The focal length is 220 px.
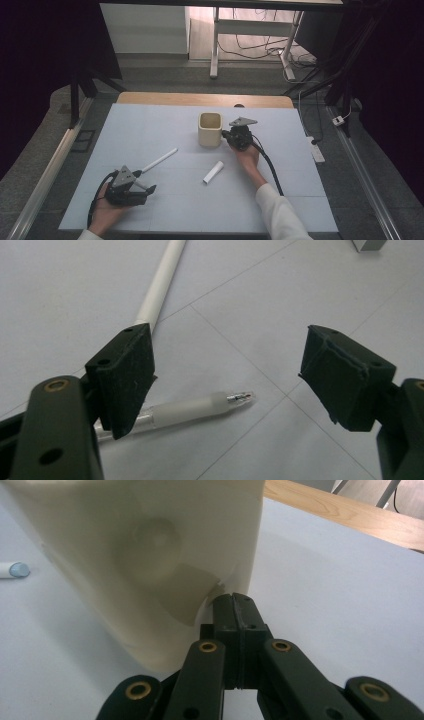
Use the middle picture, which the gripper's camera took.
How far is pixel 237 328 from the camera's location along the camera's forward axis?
0.498 ft

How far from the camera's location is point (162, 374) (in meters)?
0.135

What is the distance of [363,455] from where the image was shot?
11.1cm

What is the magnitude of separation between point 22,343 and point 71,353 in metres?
0.036

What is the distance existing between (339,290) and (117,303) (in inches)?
6.62

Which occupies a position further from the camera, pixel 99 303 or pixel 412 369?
pixel 99 303

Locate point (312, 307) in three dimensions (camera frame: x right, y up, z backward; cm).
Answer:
(7.3, 3.8, -16.1)

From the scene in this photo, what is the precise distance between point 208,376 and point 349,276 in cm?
14.3

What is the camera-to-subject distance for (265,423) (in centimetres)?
11.9

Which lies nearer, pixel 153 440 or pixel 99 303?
pixel 153 440

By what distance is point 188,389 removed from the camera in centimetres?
13.0

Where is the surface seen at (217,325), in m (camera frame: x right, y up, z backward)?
(0.004, 0.024, -0.153)

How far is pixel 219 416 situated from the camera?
0.400ft

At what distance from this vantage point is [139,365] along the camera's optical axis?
9.1 centimetres

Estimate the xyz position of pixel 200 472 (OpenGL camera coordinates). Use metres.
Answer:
(-0.005, -0.055, -0.108)

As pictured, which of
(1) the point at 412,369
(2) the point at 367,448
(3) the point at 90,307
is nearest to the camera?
(2) the point at 367,448

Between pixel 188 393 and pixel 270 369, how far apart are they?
0.169 feet

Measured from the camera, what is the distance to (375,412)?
72 millimetres

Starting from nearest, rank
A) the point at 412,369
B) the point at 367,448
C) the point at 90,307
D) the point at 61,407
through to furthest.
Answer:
1. the point at 61,407
2. the point at 367,448
3. the point at 412,369
4. the point at 90,307

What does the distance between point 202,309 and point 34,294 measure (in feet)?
0.425

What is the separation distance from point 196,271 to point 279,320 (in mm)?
79

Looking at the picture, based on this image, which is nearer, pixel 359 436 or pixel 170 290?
pixel 359 436

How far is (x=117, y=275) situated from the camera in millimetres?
180
